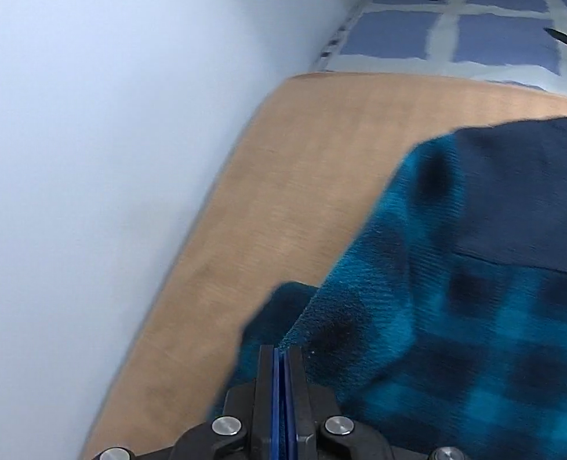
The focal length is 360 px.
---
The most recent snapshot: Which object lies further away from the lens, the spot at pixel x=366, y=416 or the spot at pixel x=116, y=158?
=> The spot at pixel x=116, y=158.
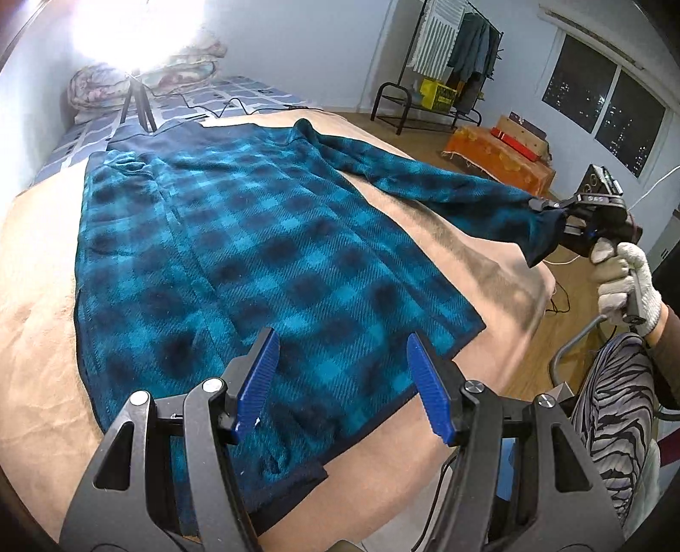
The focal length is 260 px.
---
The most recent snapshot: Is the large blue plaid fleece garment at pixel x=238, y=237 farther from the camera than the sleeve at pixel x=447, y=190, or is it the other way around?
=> The sleeve.
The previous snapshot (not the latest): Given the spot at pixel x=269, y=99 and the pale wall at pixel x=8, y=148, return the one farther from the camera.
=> The spot at pixel x=269, y=99.
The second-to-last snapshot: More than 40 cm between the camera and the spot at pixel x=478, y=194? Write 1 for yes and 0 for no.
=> 0
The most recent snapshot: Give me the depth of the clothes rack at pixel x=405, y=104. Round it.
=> Roughly 194 cm.
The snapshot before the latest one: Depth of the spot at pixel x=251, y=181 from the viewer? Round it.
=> Roughly 30 cm.
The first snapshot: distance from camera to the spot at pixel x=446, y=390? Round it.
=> Roughly 16 cm.
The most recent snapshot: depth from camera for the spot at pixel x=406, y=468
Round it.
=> Roughly 17 cm.
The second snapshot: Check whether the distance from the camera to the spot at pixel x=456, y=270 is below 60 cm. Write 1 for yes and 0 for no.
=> 1
